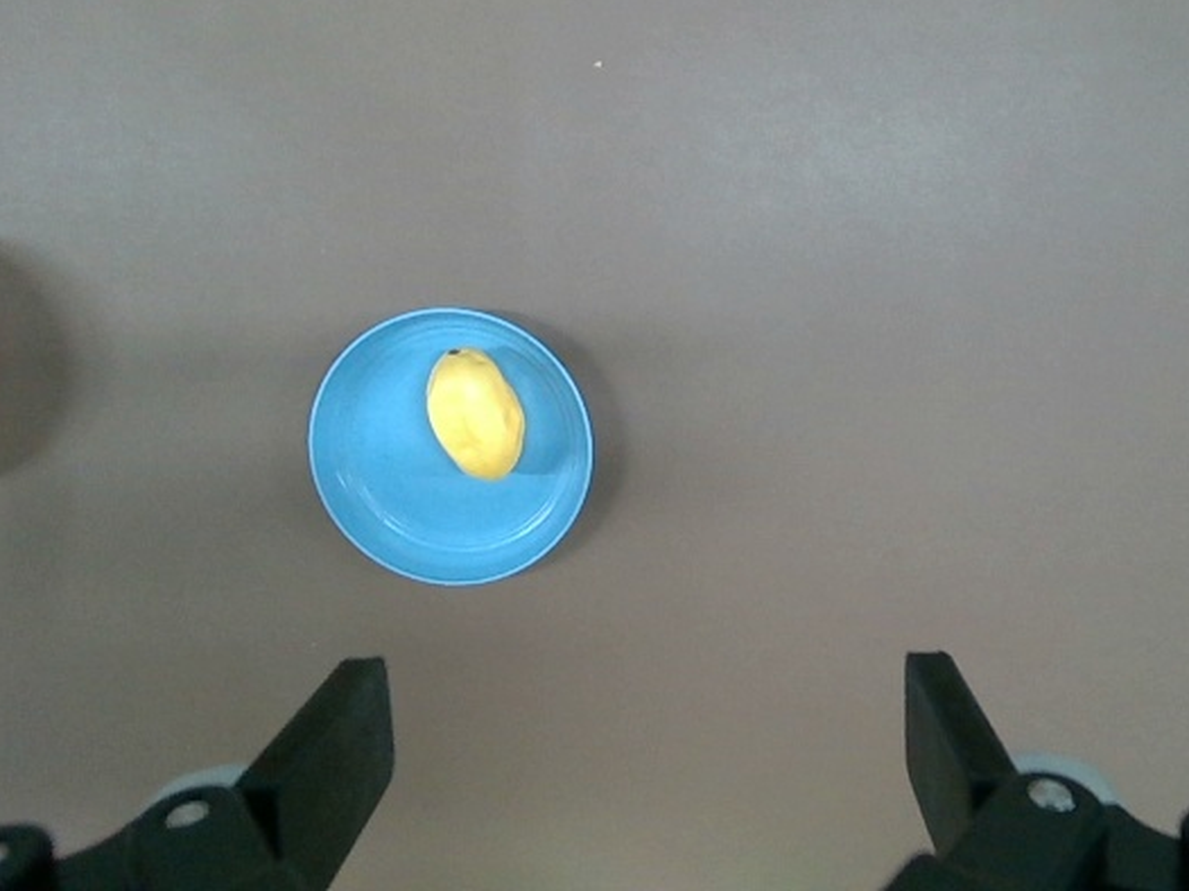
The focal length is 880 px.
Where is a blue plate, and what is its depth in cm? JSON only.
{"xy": [432, 523], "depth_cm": 63.0}
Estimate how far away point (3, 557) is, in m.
0.644
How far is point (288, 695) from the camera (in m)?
0.659
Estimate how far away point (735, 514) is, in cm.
63.7
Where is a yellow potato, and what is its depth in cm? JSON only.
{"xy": [478, 417], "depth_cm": 55.6}
